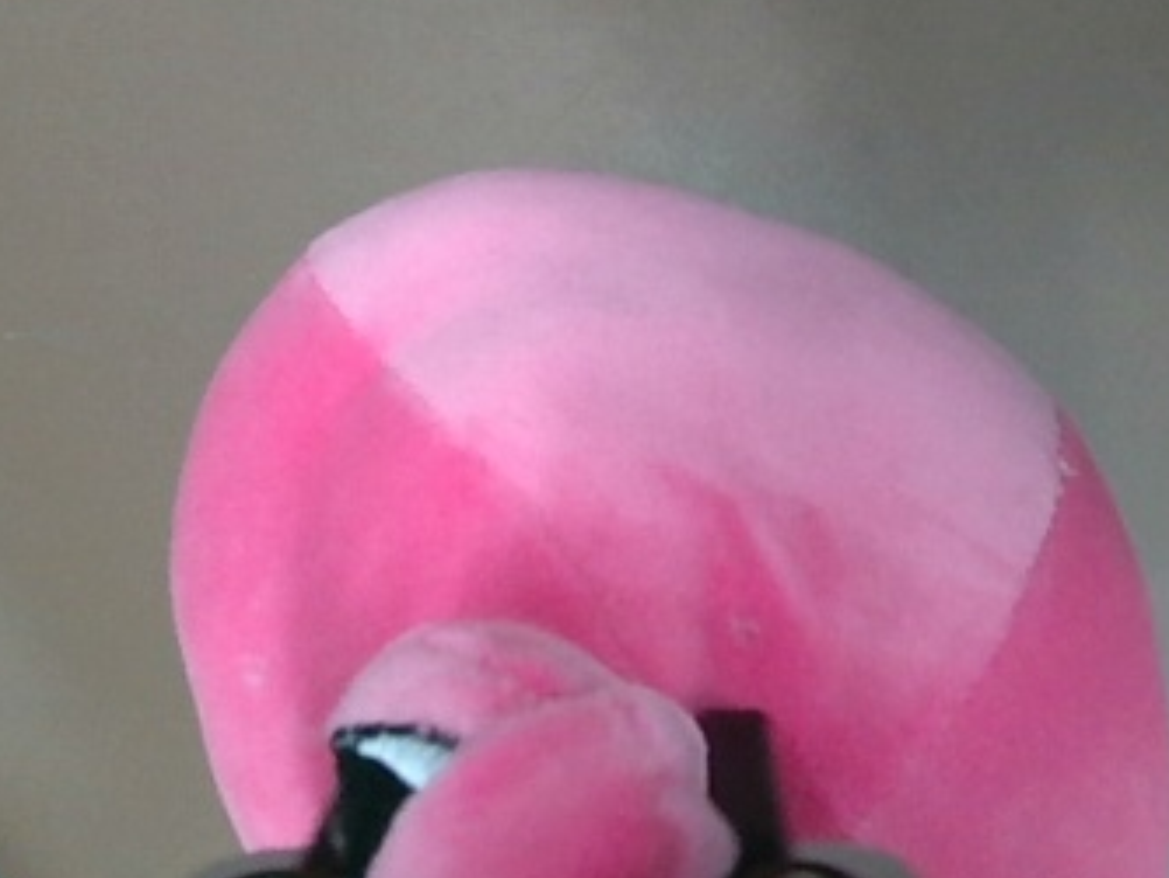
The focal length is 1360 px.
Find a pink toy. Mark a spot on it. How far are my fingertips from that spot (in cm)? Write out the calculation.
Where the fingertips would meet: at (566, 781), depth ~ 16.4 cm
Pink toy: at (572, 459), depth ~ 17.0 cm
Forward = object depth - fingertip depth = 17.0 - 16.4 = 0.6 cm
Right of the fingertips ~ 0.0 cm
Down from the fingertips ~ -3.8 cm
Total distance = sqrt(forward**2 + right**2 + down**2) = sqrt(0.6**2 + 0.0**2 + (-3.8)**2) = 3.8 cm
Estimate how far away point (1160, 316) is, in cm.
52.8
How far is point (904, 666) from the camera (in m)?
0.169
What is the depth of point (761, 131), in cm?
47.9
